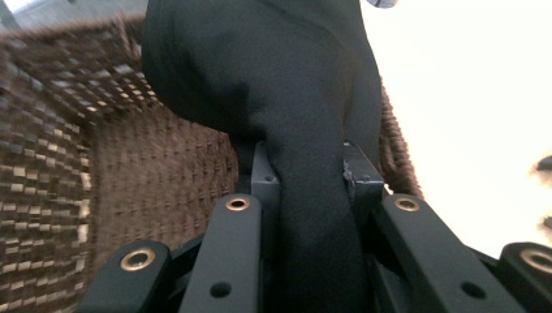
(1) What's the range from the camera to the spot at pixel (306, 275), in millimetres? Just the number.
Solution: 74
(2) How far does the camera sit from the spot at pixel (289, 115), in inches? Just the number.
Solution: 3.3
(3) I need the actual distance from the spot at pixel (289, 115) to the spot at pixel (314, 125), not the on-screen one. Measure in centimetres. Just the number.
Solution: 0.8
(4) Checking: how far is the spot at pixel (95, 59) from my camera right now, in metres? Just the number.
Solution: 0.246
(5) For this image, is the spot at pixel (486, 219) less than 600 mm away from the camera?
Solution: yes
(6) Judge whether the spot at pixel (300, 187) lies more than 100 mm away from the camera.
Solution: no
